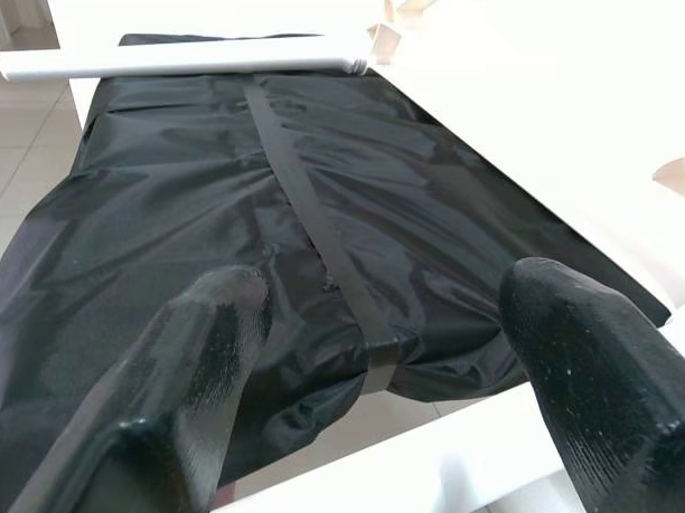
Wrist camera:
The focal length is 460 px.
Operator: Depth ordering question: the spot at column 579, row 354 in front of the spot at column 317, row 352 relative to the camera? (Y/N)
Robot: Y
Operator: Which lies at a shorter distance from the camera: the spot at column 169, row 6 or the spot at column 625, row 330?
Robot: The spot at column 625, row 330
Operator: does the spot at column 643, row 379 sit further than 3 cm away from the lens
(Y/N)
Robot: Y
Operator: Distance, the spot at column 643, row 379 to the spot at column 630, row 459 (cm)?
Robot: 1.1 cm
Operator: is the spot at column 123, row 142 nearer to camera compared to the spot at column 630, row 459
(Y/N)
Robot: N
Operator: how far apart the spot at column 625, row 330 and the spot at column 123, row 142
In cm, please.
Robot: 31.7 cm
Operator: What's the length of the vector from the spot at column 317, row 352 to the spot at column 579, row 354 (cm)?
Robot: 11.0 cm
